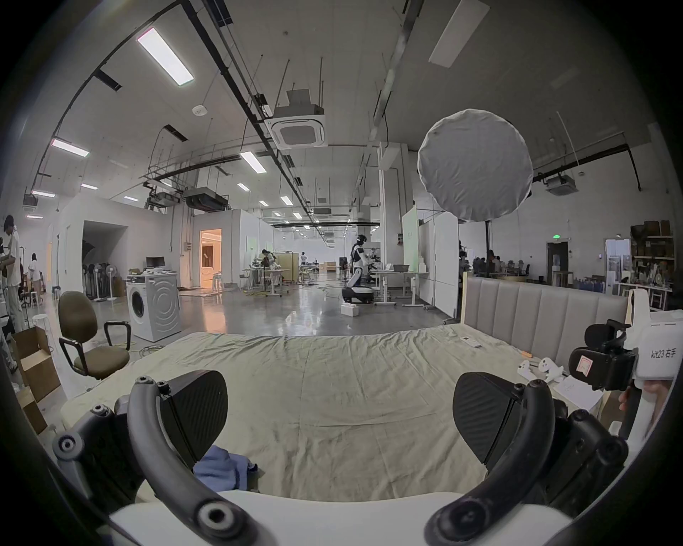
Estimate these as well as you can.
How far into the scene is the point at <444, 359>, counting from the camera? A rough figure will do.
It's roughly 84 cm from the lens.
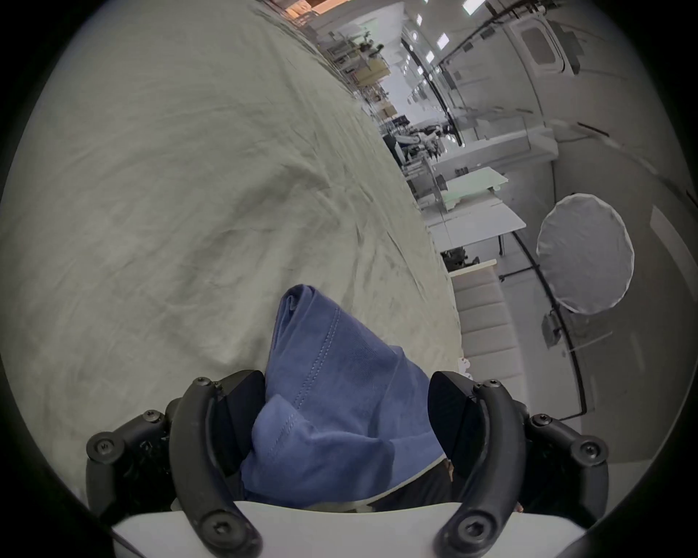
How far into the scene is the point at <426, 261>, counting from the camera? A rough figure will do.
It's roughly 70 cm from the lens.
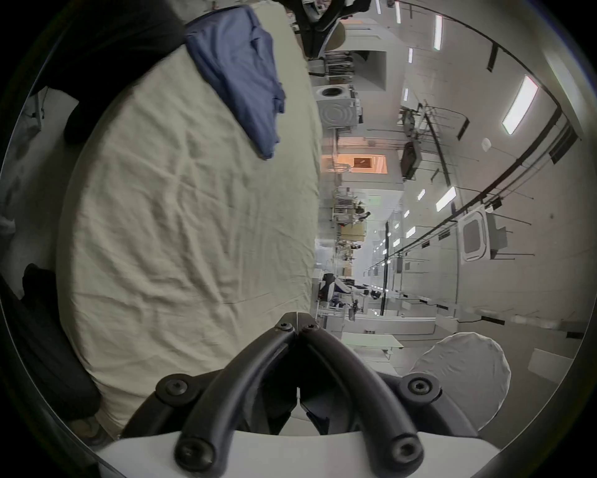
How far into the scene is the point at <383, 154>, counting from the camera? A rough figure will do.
It's roughly 594 cm from the lens.
